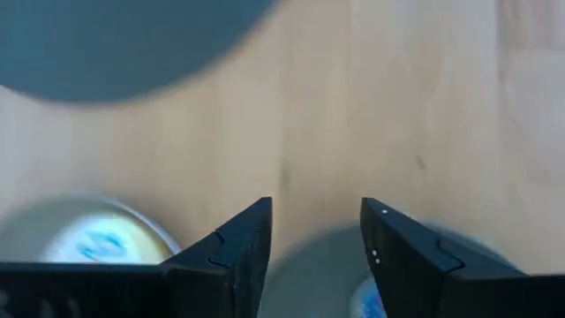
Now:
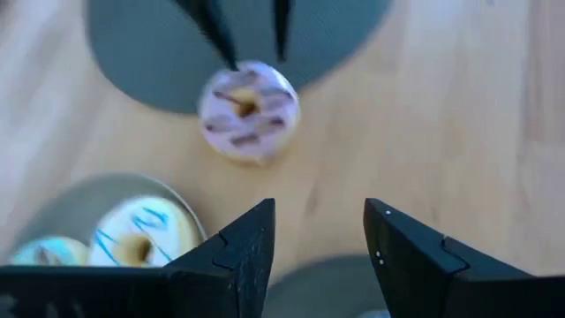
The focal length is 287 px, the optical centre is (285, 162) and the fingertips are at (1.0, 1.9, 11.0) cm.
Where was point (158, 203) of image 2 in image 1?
[108, 224]
